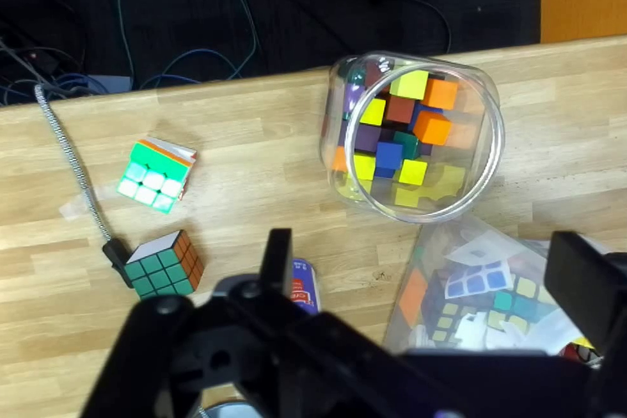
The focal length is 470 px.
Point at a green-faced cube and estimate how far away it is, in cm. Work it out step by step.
Position in the image: (164, 266)
Edge pixels: (132, 285), (195, 254)
Size in the image = sqrt((195 - 132)**2 + (285 - 254)**2) = 70 px
Physical size ~ 7.1 cm
Depth = focal length * physical size / size in the image = 470 * 7.1 / 70 = 47.7 cm
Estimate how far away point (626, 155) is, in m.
0.574
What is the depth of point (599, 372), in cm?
7.9
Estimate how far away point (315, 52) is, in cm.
121.6
